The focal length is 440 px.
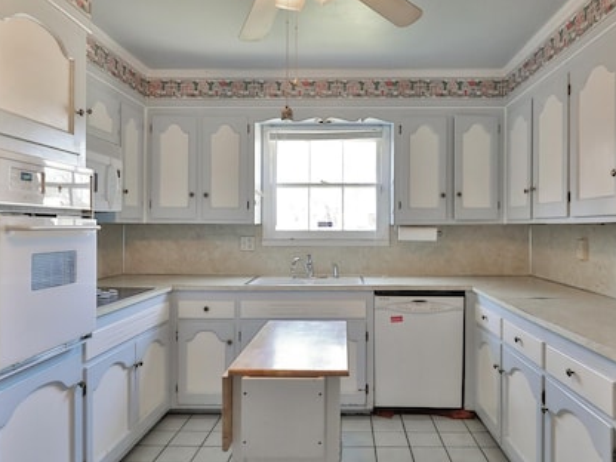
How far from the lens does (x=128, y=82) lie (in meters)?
3.17

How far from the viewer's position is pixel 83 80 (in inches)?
80.8

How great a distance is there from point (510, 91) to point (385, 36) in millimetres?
1111

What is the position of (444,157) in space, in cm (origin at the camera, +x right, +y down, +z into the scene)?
(103, -55, 321)

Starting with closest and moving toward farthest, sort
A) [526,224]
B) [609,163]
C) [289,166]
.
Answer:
[609,163] → [526,224] → [289,166]

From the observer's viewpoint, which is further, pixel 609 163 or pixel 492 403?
pixel 492 403

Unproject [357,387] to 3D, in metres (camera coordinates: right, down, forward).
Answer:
(0.35, 1.06, 3.00)

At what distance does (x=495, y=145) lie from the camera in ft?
10.4

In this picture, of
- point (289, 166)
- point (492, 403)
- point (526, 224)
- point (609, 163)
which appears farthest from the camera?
point (289, 166)

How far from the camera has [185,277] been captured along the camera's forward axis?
350cm

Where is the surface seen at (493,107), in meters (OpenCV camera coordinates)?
(1.39, -0.93, 3.18)

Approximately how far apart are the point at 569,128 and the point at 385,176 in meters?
1.53

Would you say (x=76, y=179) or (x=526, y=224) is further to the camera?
(x=526, y=224)

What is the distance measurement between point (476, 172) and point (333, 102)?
1184 mm

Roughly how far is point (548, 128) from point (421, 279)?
1.37 m

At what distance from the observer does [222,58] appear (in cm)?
311

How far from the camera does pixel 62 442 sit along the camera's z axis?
196 cm

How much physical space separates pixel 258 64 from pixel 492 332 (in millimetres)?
2392

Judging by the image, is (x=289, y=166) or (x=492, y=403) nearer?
(x=492, y=403)

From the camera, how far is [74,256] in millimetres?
1885

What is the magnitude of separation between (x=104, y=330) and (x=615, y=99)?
2578mm

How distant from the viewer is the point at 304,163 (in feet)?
12.0

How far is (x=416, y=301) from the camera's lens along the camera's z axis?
116 inches
